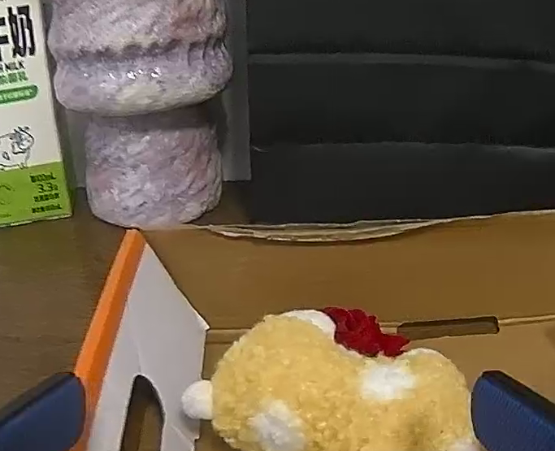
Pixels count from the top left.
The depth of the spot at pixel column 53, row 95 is 441 mm.
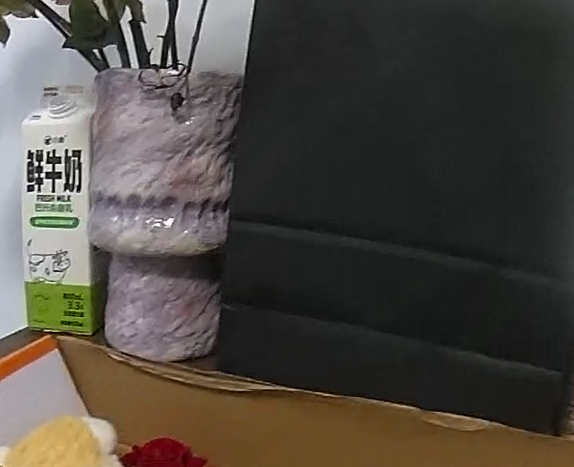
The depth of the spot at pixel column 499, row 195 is 388 mm.
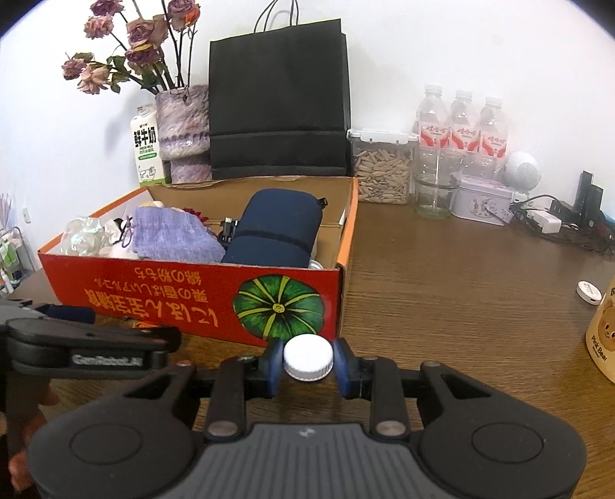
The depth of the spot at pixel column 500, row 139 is 407 mm.
